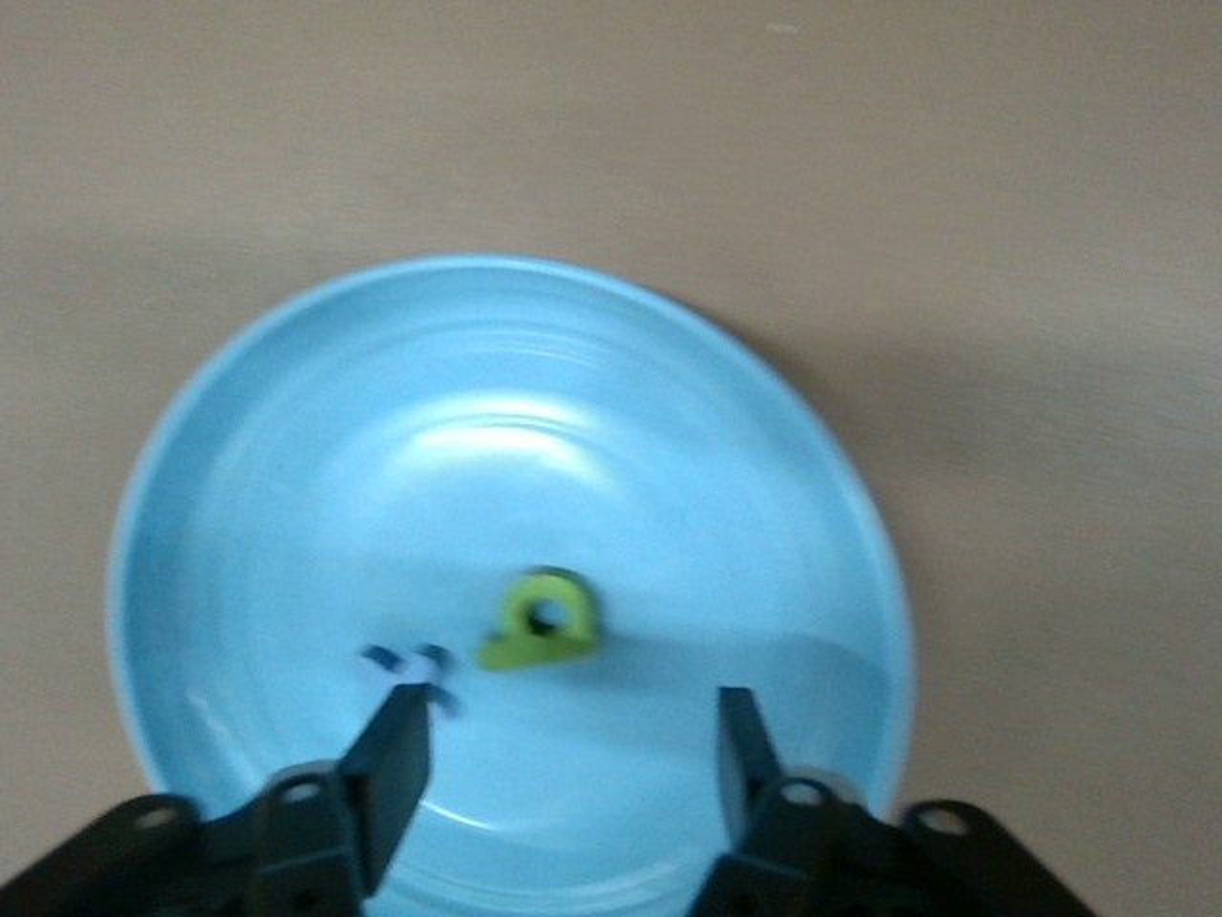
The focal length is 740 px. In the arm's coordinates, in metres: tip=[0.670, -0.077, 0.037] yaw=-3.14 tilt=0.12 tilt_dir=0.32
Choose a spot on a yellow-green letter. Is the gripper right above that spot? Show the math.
Yellow-green letter: at (543, 623)
Where the gripper would land: (591, 688)
Offset right in the picture ≈ -0.012 m
Offset up in the picture ≈ 0.018 m
Picture right, in the arm's axes = (cos(yaw), sin(yaw)) = (cos(-3.14), sin(-3.14)) = (-1.000, -0.002)
Picture up, in the arm's axes = (-sin(yaw), cos(yaw)) = (0.002, -1.000)
Move = offset right · picture right + offset up · picture up = -0.012 · (-1.000, -0.002) + 0.018 · (0.002, -1.000) = (0.012, -0.018) m
Target = tip + move = (0.670, -0.077) + (0.012, -0.018) = (0.682, -0.095) m
Distance to move = √(0.012² + (-0.018)²) = 0.022 m
Lined up (within 0.02 m)? 0.022 ≥ 0.02, so no
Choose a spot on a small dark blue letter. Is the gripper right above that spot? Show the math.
Small dark blue letter: at (405, 663)
Where the gripper would land: (591, 688)
Offset right in the picture ≈ -0.050 m
Offset up in the picture ≈ 0.006 m
Picture right, in the arm's axes = (cos(yaw), sin(yaw)) = (cos(-3.14), sin(-3.14)) = (-1.000, -0.002)
Picture up, in the arm's axes = (-sin(yaw), cos(yaw)) = (0.002, -1.000)
Move = offset right · picture right + offset up · picture up = -0.050 · (-1.000, -0.002) + 0.006 · (0.002, -1.000) = (0.050, -0.006) m
Target = tip + move = (0.670, -0.077) + (0.050, -0.006) = (0.720, -0.083) m
Distance to move = √(0.050² + (-0.006)²) = 0.050 m
Lined up (within 0.02 m)? 0.050 ≥ 0.02, so no
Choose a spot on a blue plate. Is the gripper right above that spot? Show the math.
Blue plate: at (230, 440)
Where the gripper would land: (591, 688)
Offset right in the picture ≈ -0.088 m
Offset up in the picture ≈ 0.067 m
Picture right, in the arm's axes = (cos(yaw), sin(yaw)) = (cos(-3.14), sin(-3.14)) = (-1.000, -0.002)
Picture up, in the arm's axes = (-sin(yaw), cos(yaw)) = (0.002, -1.000)
Move = offset right · picture right + offset up · picture up = -0.088 · (-1.000, -0.002) + 0.067 · (0.002, -1.000) = (0.088, -0.067) m
Target = tip + move = (0.670, -0.077) + (0.088, -0.067) = (0.758, -0.144) m
Distance to move = √(0.088² + (-0.067)²) = 0.111 m
Lined up (within 0.02 m)? 0.111 ≥ 0.02, so no
